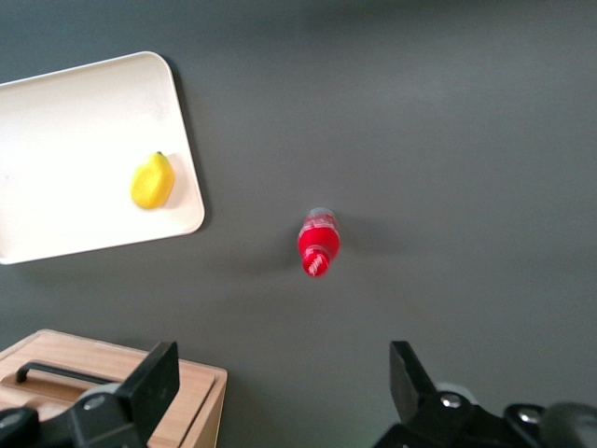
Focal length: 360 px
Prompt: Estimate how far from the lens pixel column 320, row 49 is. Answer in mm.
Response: 482 mm

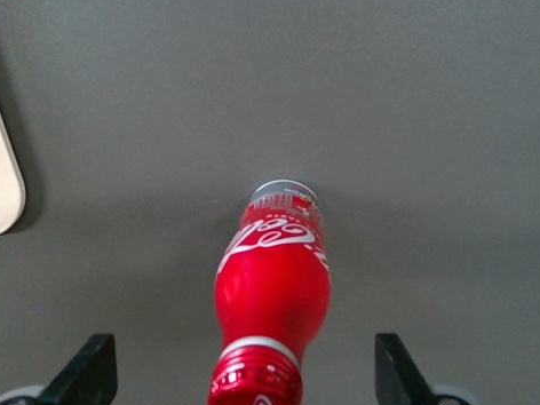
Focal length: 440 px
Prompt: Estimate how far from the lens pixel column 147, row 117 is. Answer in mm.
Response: 278 mm

